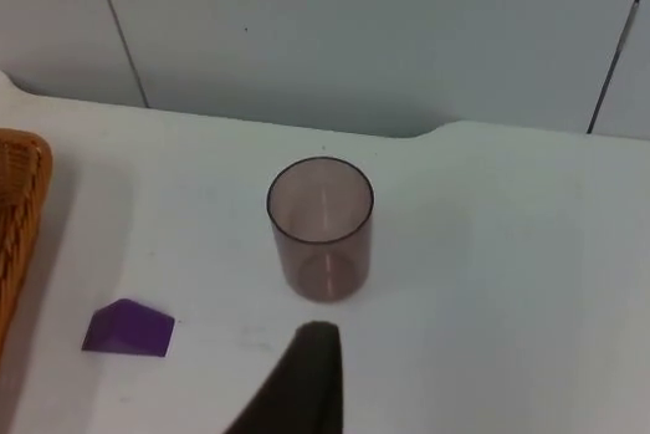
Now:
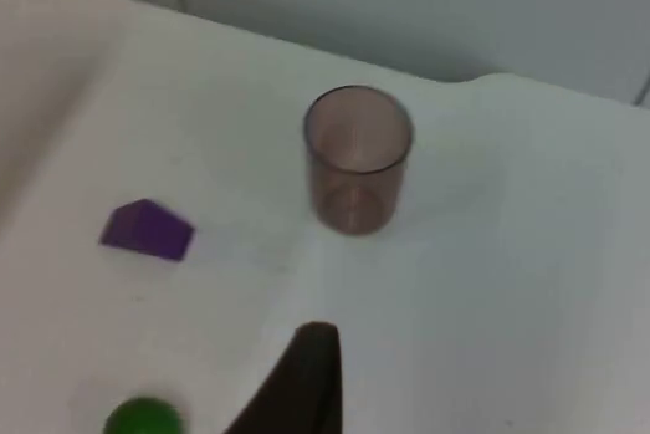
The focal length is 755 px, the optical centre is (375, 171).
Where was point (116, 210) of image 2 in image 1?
[95, 315]
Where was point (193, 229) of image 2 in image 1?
[174, 321]
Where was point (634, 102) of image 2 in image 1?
[586, 131]
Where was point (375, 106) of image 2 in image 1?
[334, 174]
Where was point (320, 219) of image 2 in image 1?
[296, 291]
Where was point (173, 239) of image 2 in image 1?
[156, 334]
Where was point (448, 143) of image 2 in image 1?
[412, 197]
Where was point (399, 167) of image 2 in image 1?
[365, 229]
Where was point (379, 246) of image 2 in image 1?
[359, 309]
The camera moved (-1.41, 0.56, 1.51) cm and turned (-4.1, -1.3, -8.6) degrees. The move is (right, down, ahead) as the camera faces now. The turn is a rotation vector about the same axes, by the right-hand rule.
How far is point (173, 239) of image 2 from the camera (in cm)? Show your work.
Same point in image 1: (156, 334)
Lens distortion: small
Corrected for the turn = (156, 334) rotated by (4.1, 1.3, 8.6) degrees = (159, 245)
Parallax in x = 159 - 173 = -14 px
Pixels from centre = 159 - 375 = -216 px
Depth = (focal length × move right - pixels from centre × move ahead) / parallax = (755 × (-1.41) - (-216) × 1.51) / (-14) = (-1064.55 - (-326.16)) / (-14) = -738.39 / (-14) = 52.7 cm
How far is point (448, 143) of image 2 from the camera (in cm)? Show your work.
Same point in image 1: (412, 197)
Lens distortion: small
Corrected for the turn = (412, 197) rotated by (4.1, 1.3, 8.6) degrees = (429, 150)
Parallax in x = 429 - 448 = -19 px
Pixels from centre = 429 - 375 = 54 px
Depth = (focal length × move right - pixels from centre × move ahead) / parallax = (755 × (-1.41) - 54 × 1.51) / (-19) = (-1064.55 - 81.54) / (-19) = -1146.09 / (-19) = 60.3 cm
